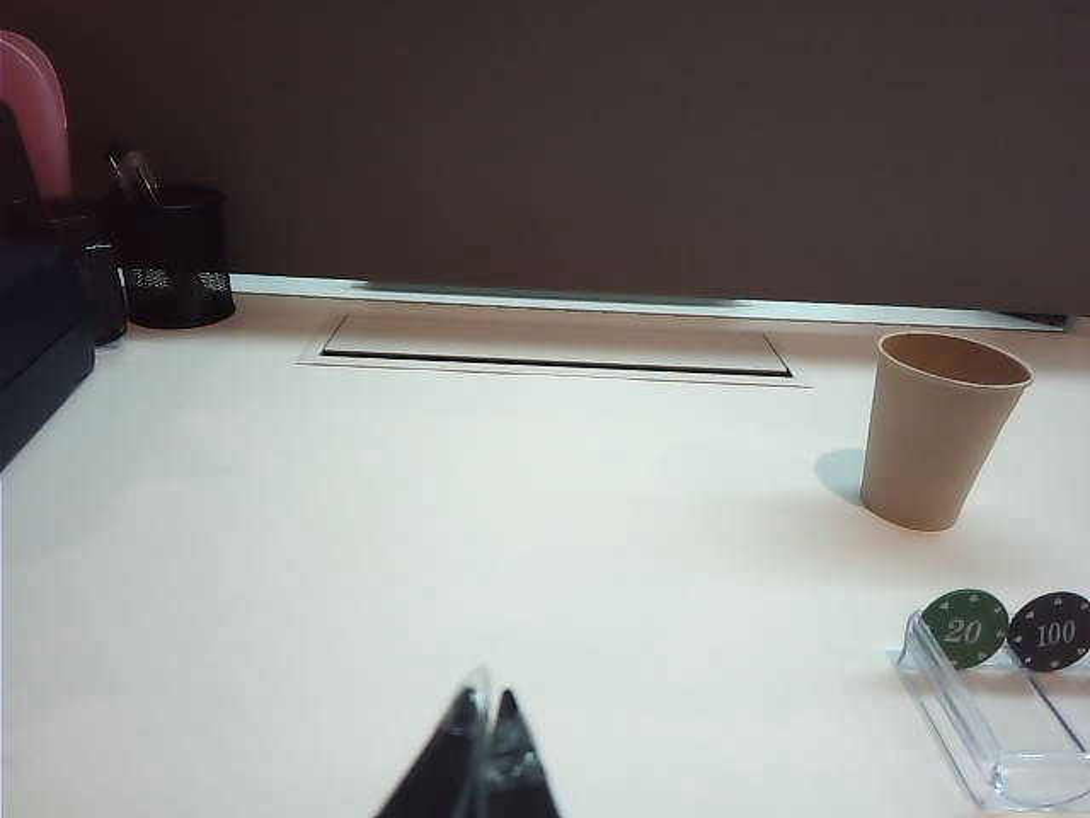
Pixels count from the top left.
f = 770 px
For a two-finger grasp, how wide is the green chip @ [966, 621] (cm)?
Roughly 3.0 cm.
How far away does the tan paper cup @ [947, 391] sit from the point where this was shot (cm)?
Roughly 38.4 cm.
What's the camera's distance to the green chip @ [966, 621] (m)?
Roughly 0.322 m.
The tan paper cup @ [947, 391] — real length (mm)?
Roughly 107 mm.
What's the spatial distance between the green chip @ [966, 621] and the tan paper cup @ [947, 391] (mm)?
Roughly 117 mm.
